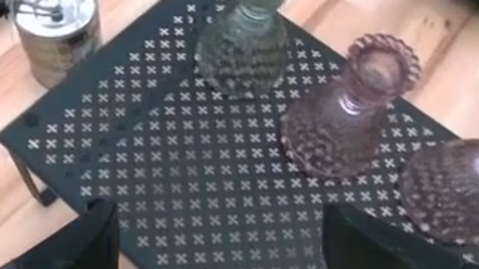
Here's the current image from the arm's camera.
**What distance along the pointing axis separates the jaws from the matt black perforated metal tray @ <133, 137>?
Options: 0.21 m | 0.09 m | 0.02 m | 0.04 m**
0.21 m

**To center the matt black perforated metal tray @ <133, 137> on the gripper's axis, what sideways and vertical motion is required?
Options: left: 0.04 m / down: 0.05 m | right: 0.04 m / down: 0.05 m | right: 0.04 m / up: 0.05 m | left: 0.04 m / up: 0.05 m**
left: 0.04 m / down: 0.05 m

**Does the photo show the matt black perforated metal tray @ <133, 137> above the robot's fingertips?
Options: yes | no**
yes

